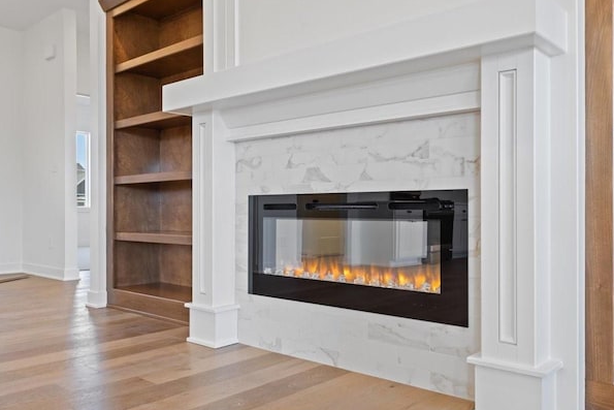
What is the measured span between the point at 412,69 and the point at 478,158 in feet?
1.34

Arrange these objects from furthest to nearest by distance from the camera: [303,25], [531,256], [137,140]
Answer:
[137,140]
[303,25]
[531,256]

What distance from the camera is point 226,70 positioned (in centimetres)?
262

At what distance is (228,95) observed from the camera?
8.57 feet

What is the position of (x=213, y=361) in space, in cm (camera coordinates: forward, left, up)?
(258, 43, -72)

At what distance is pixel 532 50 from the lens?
1804 mm

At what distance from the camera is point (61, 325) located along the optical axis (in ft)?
11.1

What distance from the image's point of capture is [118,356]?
2677 millimetres

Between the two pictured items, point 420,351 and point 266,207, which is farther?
point 266,207

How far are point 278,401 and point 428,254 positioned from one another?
812 mm

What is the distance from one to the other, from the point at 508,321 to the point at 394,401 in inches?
20.2

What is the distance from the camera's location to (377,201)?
7.82ft

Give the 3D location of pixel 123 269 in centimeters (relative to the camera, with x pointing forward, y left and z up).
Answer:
(396, 128, -45)

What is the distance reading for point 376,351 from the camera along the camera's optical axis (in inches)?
92.3

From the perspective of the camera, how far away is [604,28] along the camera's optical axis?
1.83 metres

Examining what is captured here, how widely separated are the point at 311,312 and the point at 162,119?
171cm

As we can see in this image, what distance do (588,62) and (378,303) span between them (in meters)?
1.20

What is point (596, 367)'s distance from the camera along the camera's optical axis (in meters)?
1.84

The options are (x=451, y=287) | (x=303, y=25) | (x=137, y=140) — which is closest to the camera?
(x=451, y=287)

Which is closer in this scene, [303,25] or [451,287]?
[451,287]

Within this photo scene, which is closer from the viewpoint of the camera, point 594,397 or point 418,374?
point 594,397

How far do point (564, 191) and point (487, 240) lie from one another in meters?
0.29

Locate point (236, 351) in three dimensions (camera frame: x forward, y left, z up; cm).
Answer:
(275, 34, -72)
